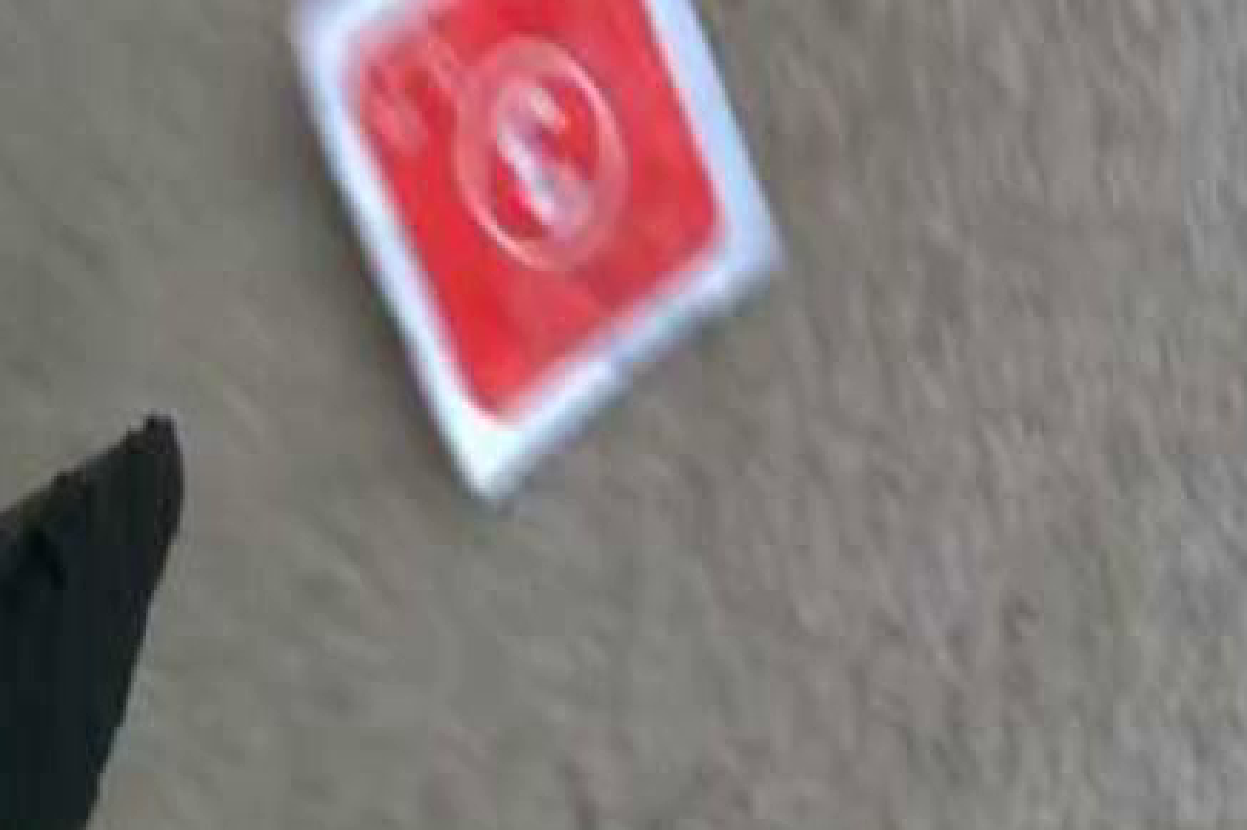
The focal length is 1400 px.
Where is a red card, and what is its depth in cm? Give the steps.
Position in the image: (535, 144)
Edge pixels: (400, 216), (680, 101)
Apparent size = sqrt((680 - 400)^2 + (216 - 101)^2) = 303 px
Actual size ≈ 4.4 cm
Depth = focal length * actual size / apparent size = 1400 * 4.4 / 303 = 20.3 cm
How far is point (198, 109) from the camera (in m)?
0.185
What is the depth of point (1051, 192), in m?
0.234
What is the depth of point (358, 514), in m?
0.197
